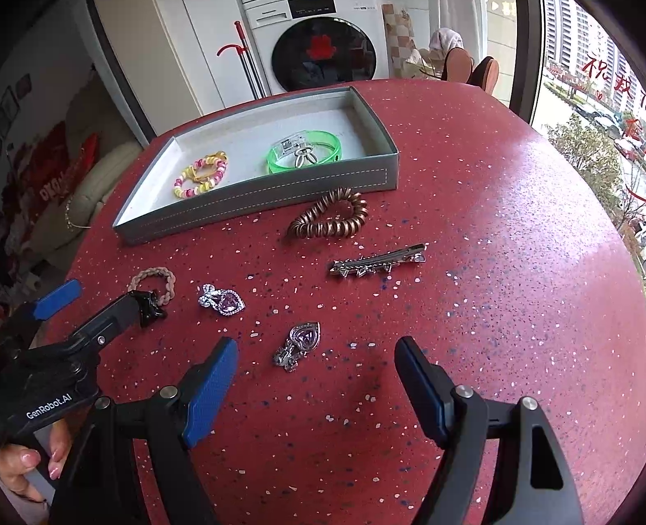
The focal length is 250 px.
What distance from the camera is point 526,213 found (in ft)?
0.568

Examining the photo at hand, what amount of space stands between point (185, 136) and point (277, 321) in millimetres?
355

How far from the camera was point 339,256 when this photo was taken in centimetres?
17.8

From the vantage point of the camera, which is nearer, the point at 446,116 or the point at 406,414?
the point at 406,414

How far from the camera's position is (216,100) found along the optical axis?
1.020 meters

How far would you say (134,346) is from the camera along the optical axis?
160 millimetres

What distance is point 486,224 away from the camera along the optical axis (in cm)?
17.3

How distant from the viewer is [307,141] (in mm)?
257

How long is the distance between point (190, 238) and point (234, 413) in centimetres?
16.5

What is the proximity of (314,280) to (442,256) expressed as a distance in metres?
0.091

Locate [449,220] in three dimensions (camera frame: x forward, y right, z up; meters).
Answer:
(0.181, 0.100, 0.034)

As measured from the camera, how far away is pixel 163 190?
0.933 feet

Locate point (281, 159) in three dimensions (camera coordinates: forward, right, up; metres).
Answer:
(0.252, -0.043, 0.110)

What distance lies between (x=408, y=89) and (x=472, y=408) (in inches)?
19.02

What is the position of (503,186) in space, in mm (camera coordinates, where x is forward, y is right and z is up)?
(195, 178, 78)

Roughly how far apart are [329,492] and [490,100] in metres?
0.583

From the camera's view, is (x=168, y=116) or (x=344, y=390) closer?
(x=344, y=390)

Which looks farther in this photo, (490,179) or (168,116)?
(168,116)

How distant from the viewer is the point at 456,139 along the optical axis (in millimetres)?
249

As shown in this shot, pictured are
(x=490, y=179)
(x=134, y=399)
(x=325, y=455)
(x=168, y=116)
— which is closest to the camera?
(x=325, y=455)

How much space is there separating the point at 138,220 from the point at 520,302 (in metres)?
0.333

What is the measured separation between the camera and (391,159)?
18.0cm

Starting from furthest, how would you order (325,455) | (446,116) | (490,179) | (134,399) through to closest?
(446,116), (490,179), (134,399), (325,455)
